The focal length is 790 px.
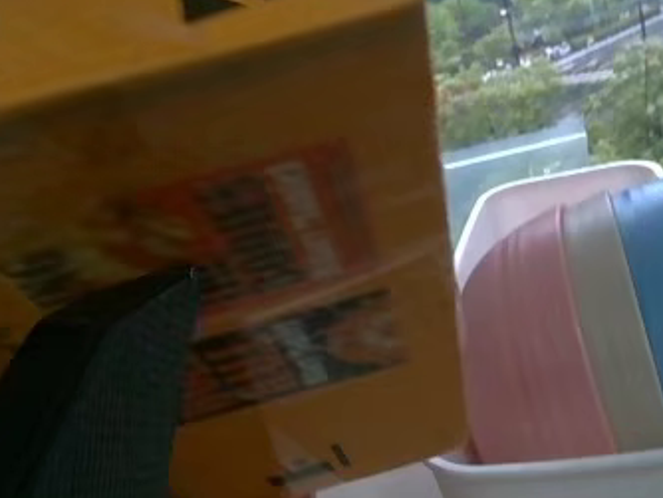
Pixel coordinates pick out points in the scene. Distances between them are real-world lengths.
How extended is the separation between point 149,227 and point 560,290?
177 mm

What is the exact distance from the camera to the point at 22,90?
0.07 meters

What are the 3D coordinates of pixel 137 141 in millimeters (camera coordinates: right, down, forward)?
(-20, -11, 82)

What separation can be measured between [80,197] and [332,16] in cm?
3.5

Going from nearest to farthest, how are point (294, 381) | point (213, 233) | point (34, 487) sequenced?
1. point (34, 487)
2. point (213, 233)
3. point (294, 381)

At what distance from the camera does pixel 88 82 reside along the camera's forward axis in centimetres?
7.5

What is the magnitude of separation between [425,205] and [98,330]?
0.04 m

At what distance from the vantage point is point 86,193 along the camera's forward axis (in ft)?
0.28

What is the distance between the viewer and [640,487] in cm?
21.3

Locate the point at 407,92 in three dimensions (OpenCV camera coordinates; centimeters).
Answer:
(0.8, -1.6, 8.1)

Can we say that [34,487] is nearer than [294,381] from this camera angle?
Yes

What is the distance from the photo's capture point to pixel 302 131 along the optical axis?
3.35 inches

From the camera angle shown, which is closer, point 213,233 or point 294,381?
point 213,233

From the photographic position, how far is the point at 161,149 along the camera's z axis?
0.08 meters

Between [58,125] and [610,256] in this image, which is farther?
[610,256]

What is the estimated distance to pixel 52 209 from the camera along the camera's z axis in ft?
0.29

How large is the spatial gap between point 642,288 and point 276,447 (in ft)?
0.41

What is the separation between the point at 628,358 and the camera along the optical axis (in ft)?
0.73

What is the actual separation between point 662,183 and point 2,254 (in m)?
0.22

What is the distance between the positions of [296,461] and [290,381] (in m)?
0.04

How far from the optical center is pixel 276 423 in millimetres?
153

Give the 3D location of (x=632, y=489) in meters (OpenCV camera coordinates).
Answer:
(0.085, 0.068, 0.214)

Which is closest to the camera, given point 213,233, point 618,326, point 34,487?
point 34,487
